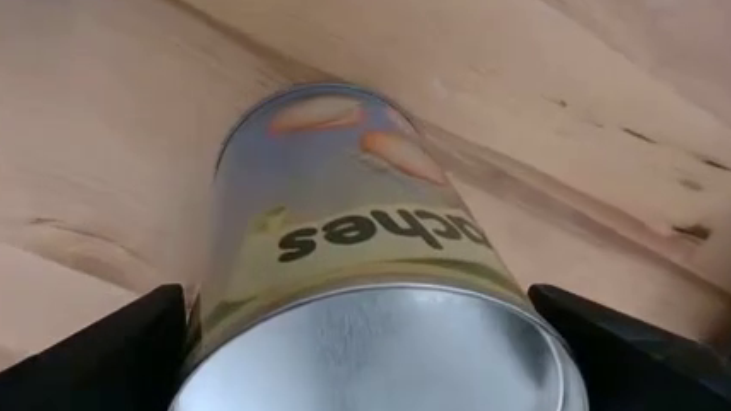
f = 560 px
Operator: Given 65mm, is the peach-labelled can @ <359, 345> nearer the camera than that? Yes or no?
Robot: No.
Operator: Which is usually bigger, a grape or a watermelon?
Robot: A watermelon
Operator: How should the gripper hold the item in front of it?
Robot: Grip it firmly and evenly on opposite curved sides, without squeezing hard enough to dent it.
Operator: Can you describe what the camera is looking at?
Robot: A cylindrical can with a silver metal end and a printed label sits between two black gripper fingers. Part of the label's wording appears upside down, along with pictures of orange and pale slices. Behind it is a light wooden surface with visible grain and dark marks.
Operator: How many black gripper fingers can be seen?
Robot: Two black gripper fingers can be seen.
